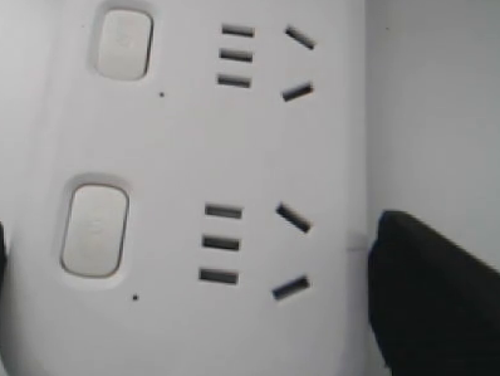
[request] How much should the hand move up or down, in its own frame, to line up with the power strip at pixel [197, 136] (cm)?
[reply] You'd move 3cm up.
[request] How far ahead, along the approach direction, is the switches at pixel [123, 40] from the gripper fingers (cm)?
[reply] Estimated 2cm.
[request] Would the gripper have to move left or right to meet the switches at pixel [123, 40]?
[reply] I'd say left.
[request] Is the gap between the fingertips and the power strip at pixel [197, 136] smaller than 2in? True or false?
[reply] true
